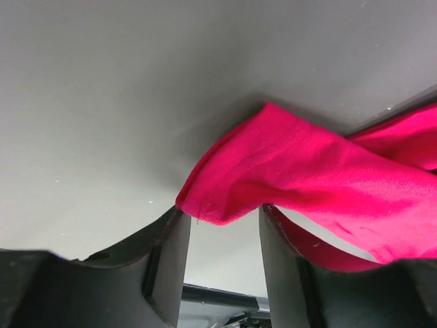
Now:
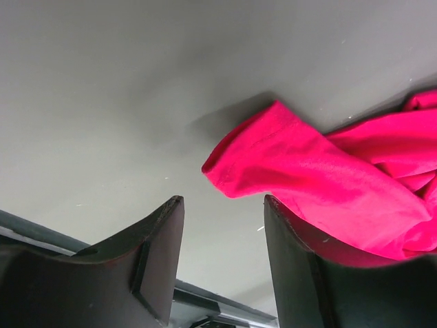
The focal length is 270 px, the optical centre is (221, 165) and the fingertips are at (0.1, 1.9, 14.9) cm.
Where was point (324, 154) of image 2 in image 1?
[349, 162]
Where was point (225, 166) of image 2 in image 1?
[204, 193]
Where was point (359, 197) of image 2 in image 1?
[409, 208]
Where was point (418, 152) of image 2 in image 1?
out of view
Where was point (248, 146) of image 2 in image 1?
[233, 165]
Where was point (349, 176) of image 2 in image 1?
[389, 187]
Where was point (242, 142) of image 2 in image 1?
[224, 162]
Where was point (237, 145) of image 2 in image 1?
[217, 166]
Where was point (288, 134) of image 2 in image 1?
[291, 145]
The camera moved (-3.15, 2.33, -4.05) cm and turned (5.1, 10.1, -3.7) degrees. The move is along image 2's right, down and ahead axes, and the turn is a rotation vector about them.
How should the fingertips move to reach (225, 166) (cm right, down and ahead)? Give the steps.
Same point in image 1: (204, 193)
Lens distortion: small
With the camera's turn undone = (204, 193) rotated by (-5.1, -10.1, 3.7) degrees = (152, 216)
Parallax in x = 152 - 225 = -73 px
Pixels from centre = 152 - 221 = -69 px
Depth = (focal length * move right - pixels from centre * move ahead) / parallax = (270 * (-3.15) - (-69) * (-4.05)) / (-73) = (-850.5 - 279.45) / (-73) = -1129.95 / (-73) = 15.5 cm
Right of the camera = (x - centre x) * depth / focal length = (225 - 221) * 15.5 / 270 = 0.2 cm
Down from the camera = (y - centre y) * depth / focal length = (166 - 165) * 15.5 / 270 = 0.1 cm
From the fingertips = (right, down, depth) - fingertips = (0.2, 0.1, 15.5) - (0.1, 1.9, 14.9) = (0.1, -1.8, 0.6) cm
Would closing now pinch that exact spot? no
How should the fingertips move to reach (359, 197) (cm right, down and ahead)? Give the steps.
Same point in image 1: (409, 208)
Lens distortion: small
With the camera's turn undone = (409, 208) rotated by (-5.1, -10.1, 3.7) degrees = (345, 237)
Parallax in y = 237 - 197 = 40 px
Pixels from centre = 237 - 165 = 72 px
Depth = (focal length * move down - pixels from centre * move ahead) / parallax = (270 * 2.33 - 72 * (-4.05)) / 40 = (629.1 - (-291.6)) / 40 = 920.7 / 40 = 23.0 cm
Right of the camera ~ 11.9 cm
Down from the camera ~ 2.8 cm
From the fingertips = (right, down, depth) - fingertips = (11.9, 2.8, 23.0) - (0.1, 1.9, 14.9) = (11.8, 0.9, 8.1) cm
Would closing now pinch that exact spot? no
